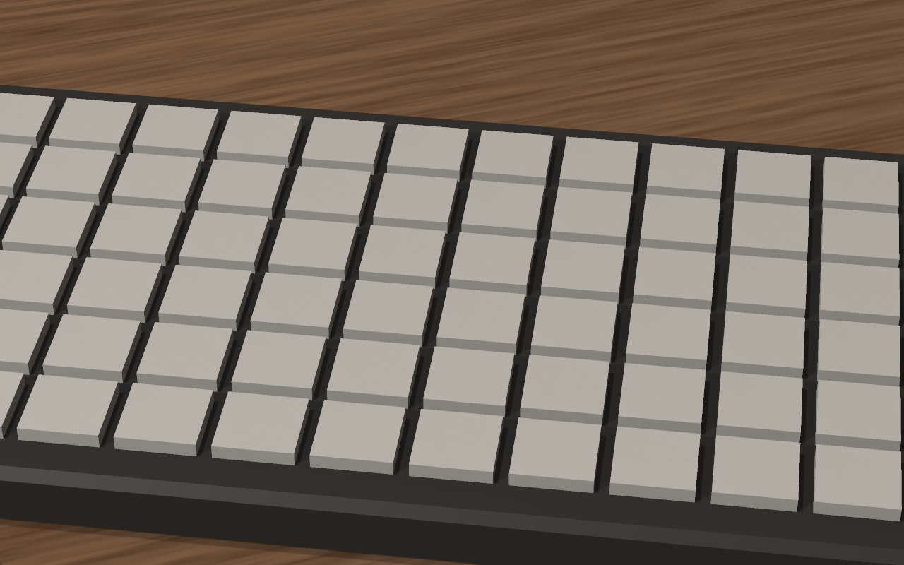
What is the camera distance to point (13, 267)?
516mm

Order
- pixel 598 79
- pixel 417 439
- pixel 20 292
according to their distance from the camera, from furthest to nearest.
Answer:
pixel 598 79
pixel 20 292
pixel 417 439

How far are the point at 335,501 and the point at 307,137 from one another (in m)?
0.118

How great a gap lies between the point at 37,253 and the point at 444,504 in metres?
0.112

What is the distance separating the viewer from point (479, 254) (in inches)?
20.45

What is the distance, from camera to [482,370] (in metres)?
0.490

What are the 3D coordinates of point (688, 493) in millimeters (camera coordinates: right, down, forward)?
(44, 39, 464)

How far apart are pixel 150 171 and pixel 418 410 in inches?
3.77

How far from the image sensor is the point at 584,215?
53.0cm

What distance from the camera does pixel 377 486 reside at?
468 mm

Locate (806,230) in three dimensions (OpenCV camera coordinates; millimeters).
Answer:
(75, -11, 526)

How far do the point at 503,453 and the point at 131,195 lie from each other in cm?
11.2

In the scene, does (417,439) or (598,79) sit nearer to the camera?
(417,439)

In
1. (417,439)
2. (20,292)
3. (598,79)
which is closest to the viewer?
(417,439)

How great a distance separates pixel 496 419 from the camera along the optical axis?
1.571 ft

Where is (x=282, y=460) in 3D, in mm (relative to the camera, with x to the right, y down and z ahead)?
(-32, 34, 473)

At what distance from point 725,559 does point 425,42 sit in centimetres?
19.8

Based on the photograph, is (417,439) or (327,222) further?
(327,222)

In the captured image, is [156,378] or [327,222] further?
[327,222]

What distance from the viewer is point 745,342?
1.631ft

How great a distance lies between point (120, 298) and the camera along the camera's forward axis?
1.667 ft

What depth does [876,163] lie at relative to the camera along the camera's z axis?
54.5 cm

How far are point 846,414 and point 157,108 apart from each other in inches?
6.95
